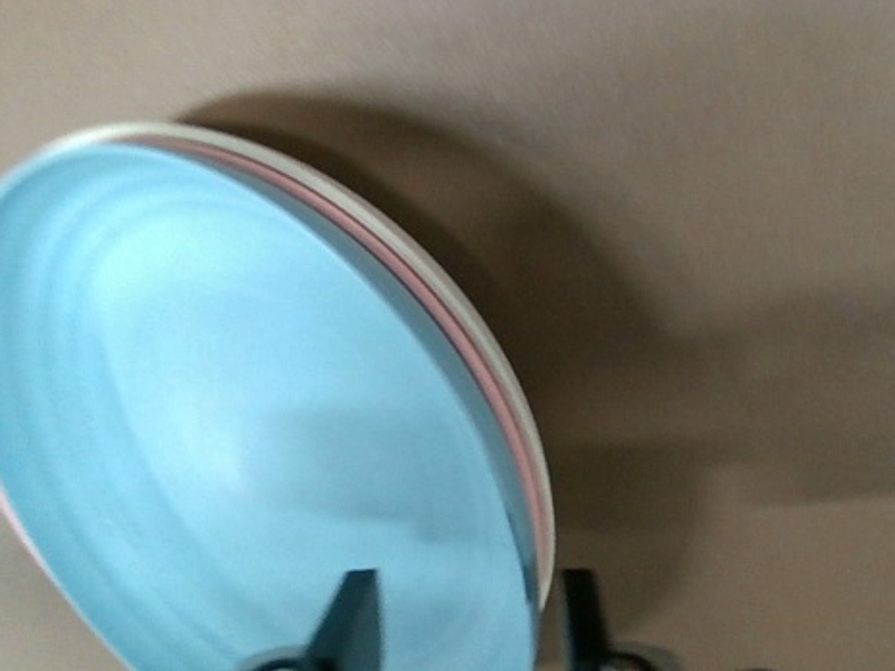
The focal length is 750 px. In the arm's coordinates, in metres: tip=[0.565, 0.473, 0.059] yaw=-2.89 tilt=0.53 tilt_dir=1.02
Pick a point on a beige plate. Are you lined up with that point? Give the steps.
Beige plate: pixel (476, 335)
Going straight down, the gripper lands at: (508, 539)
Offset right in the picture: about -0.006 m
Offset up in the picture: about 0.056 m
Picture right, in the arm's axes = (cos(yaw), sin(yaw)) = (cos(-2.89), sin(-2.89)) = (-0.969, -0.249)
Picture up, in the arm's axes = (-sin(yaw), cos(yaw)) = (0.249, -0.969)
Move = offset right * picture right + offset up * picture up = -0.006 * (-0.969, -0.249) + 0.056 * (0.249, -0.969) = (0.020, -0.053) m
Target = tip + move = (0.565, 0.473) + (0.020, -0.053) = (0.585, 0.420) m
Length of the move = sqrt(0.020^2 + (-0.053)^2) = 0.057 m
Lined up (within 0.02 m)? 0.057 >= 0.02, so no
